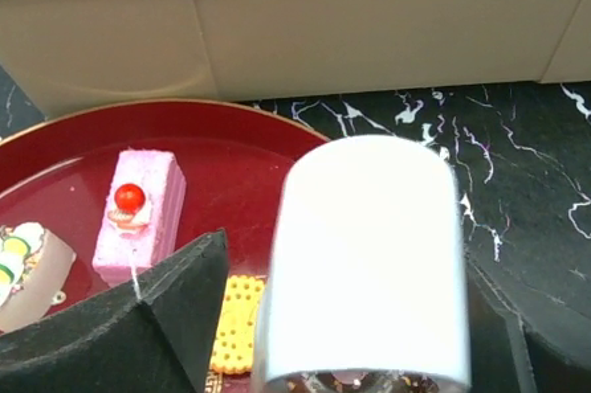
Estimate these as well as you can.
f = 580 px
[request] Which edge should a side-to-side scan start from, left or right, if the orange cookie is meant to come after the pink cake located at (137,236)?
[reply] left
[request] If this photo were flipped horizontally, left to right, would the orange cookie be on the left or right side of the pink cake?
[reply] left
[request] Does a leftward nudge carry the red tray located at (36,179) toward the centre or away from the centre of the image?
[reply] away from the centre
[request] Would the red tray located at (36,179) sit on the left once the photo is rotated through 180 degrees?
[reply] no
